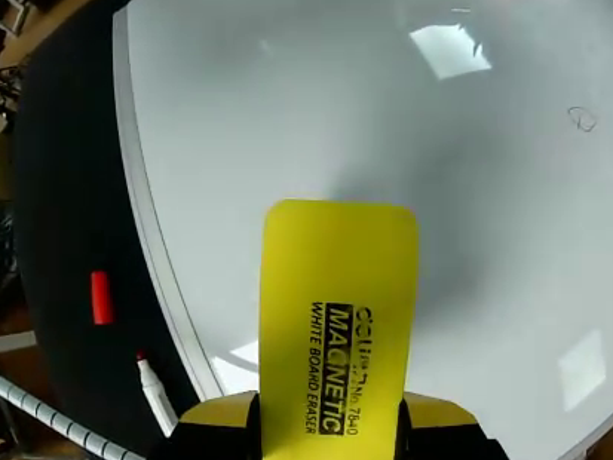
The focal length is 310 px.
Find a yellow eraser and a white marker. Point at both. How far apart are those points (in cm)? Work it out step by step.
Yellow eraser: pixel (339, 260), depth ≈ 8.9 cm
White marker: pixel (153, 391), depth ≈ 17.4 cm
Difference across the image ≈ 15.0 cm
Depth difference = 17.4 - 8.9 = 8.5 cm
Total distance = sqrt(difference across the image^2 + depth difference^2) = sqrt(15.0^2 + 8.5^2) = 17.2 cm
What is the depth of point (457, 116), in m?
0.181
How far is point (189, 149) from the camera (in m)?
0.183
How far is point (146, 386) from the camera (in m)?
0.174
